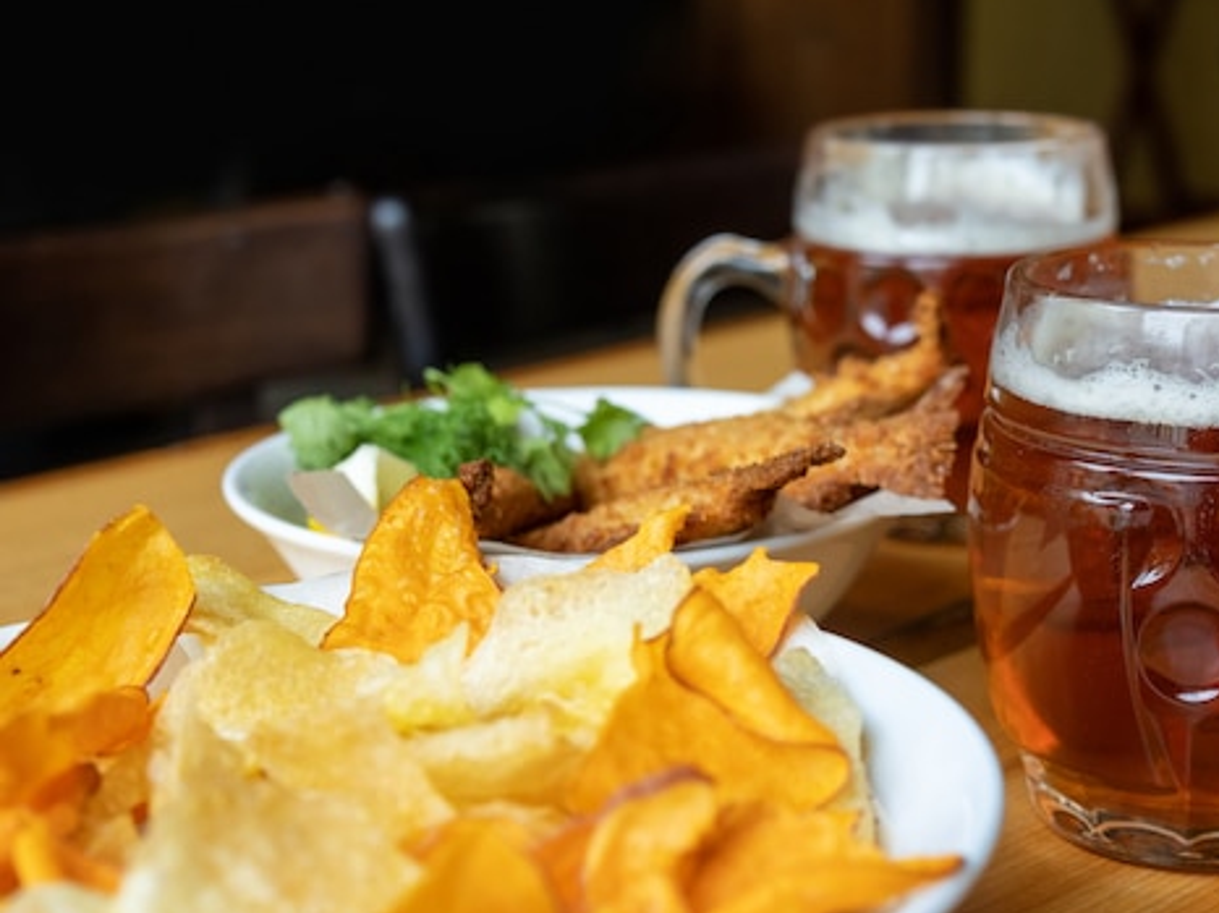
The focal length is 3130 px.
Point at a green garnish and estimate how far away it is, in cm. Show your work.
Location: (459, 430)
Opposite edges: (281, 425), (634, 435)
Size in pixels = sqrt((634 - 281)**2 + (435 - 425)**2) = 353 px
True size ~ 9.6 cm
Depth = focal length * true size / size in pixels = 3130 * 9.6 / 353 = 85.1 cm
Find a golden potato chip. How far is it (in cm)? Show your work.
Location: (309, 723)
Opposite edges: (205, 655), (448, 814)
Size in pixels = sqrt((448 - 205)**2 + (814 - 655)**2) = 290 px
True size ~ 5.7 cm
Depth = focal length * true size / size in pixels = 3130 * 5.7 / 290 = 61.5 cm
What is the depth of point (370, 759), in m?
0.607
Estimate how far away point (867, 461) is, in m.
0.779
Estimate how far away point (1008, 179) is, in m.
0.955
